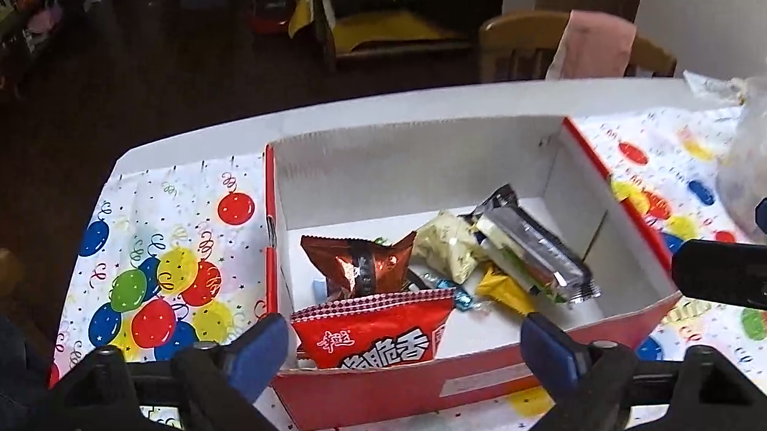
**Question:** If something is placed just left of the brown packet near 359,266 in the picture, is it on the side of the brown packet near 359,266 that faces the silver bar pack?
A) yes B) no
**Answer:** B

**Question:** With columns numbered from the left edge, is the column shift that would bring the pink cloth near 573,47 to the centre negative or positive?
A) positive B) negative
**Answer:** B

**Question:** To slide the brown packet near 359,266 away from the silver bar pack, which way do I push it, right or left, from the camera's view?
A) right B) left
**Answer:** B

